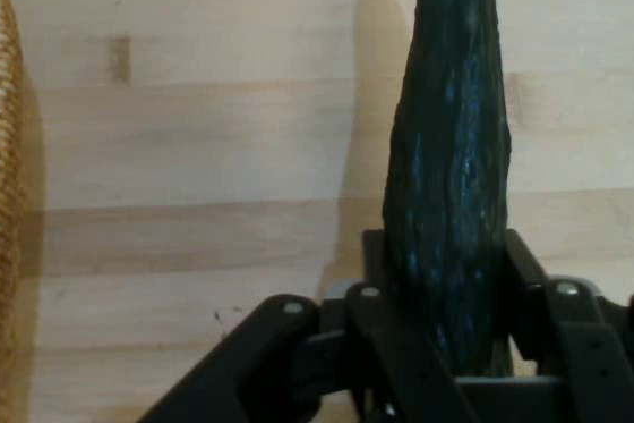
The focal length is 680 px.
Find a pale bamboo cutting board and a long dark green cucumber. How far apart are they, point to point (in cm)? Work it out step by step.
Pale bamboo cutting board: pixel (200, 104), depth ≈ 26.8 cm
Long dark green cucumber: pixel (451, 162), depth ≈ 15.9 cm
Difference across the image ≈ 7.9 cm
Depth difference = 26.8 - 15.9 = 10.9 cm
Straight-line distance = √(difference across the image² + depth difference²) = √(7.9² + 10.9²) = 13.5 cm
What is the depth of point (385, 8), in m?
0.285
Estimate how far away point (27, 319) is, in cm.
23.9
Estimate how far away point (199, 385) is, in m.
0.108
